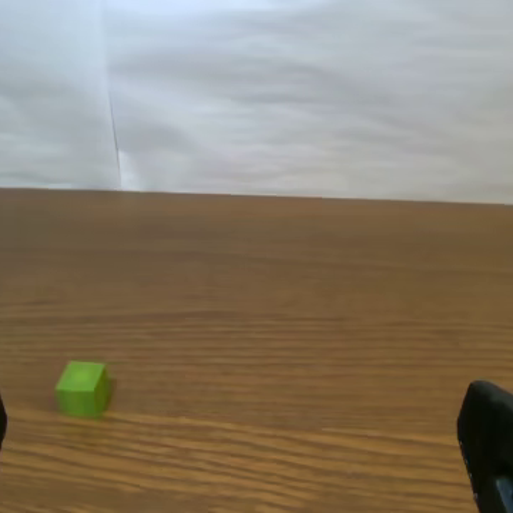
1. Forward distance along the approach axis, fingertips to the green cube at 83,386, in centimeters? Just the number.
15.6
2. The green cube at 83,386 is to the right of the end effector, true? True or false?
false
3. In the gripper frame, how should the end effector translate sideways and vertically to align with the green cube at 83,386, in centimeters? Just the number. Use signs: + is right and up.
(-9.9, -14.5)
